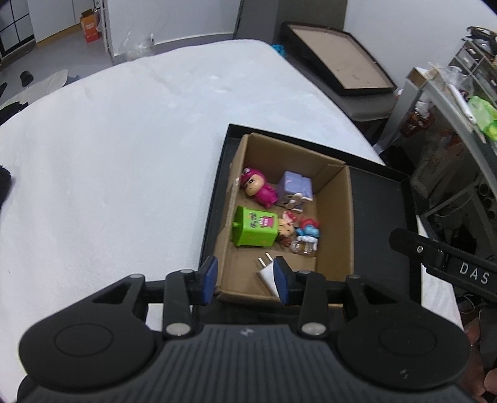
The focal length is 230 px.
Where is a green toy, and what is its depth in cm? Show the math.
Pixel: (254, 227)
Edge pixels: (251, 245), (259, 210)
Apparent span = √((259 − 251)² + (245 − 210)²) = 36 px
Real span ≈ 4.5 cm
Distance = focal length × real span / apparent span = 230 × 4.5 / 36 = 28.8 cm
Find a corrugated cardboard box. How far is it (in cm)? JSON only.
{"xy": [240, 284], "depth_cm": 27.9}
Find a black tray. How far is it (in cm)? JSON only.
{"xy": [382, 196], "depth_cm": 40.1}
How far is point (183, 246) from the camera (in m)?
0.296
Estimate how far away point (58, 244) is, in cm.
25.4
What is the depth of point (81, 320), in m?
0.052
